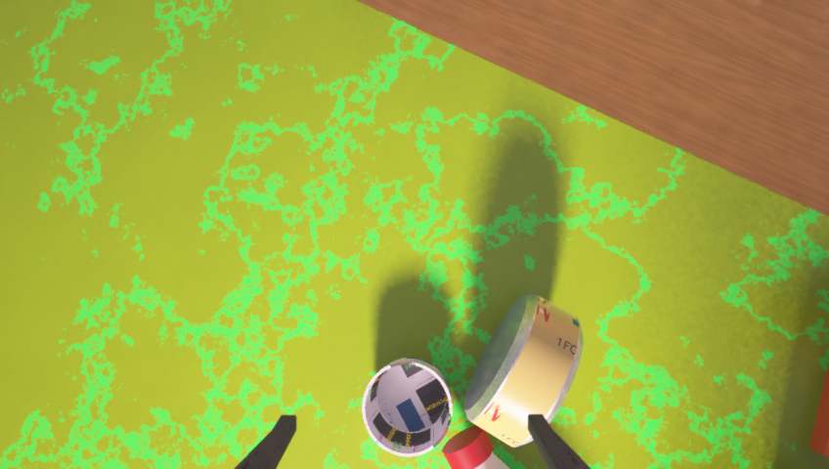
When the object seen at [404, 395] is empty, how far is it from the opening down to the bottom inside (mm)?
31
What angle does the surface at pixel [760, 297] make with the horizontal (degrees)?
0
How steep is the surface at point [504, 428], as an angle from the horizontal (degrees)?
46
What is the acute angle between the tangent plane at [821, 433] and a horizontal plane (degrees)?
90
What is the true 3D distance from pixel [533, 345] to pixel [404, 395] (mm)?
119
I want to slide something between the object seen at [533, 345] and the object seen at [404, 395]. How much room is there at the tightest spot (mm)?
8
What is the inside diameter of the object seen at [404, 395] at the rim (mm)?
54
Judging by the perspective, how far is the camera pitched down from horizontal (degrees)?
81
